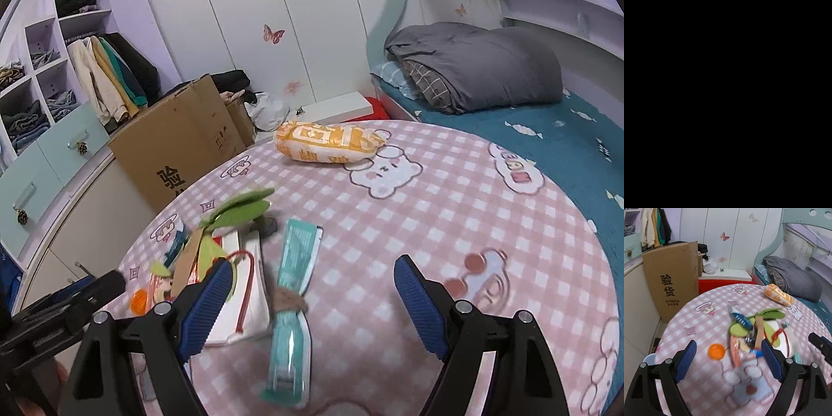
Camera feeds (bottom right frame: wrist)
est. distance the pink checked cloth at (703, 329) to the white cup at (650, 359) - 67.6 cm
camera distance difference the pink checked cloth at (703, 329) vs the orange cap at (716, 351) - 4.2 cm
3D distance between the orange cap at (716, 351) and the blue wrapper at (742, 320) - 8.0 cm
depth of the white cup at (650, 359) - 49.2 cm
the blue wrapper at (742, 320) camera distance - 19.8 cm
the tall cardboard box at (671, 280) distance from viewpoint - 68.6 cm
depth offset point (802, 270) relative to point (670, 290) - 26.9 cm
